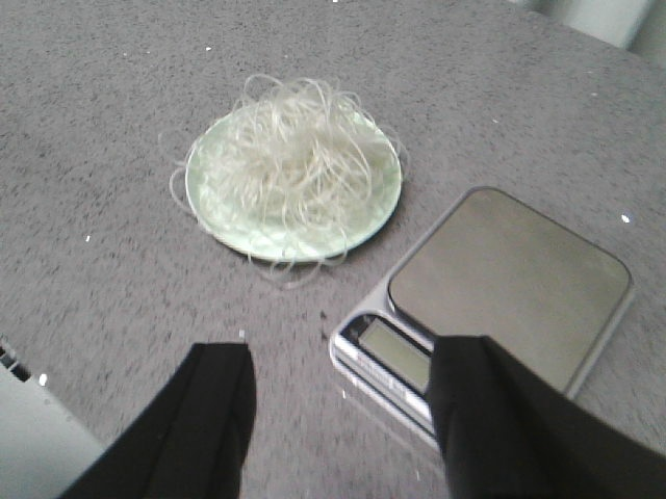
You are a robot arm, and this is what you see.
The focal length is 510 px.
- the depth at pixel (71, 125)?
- ~49.1 centimeters
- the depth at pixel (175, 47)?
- ~56.4 centimeters
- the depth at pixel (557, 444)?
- ~7.4 centimeters
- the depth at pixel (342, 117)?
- ~40.1 centimeters
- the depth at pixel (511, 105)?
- ~53.3 centimeters
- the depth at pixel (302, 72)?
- ~54.9 centimeters
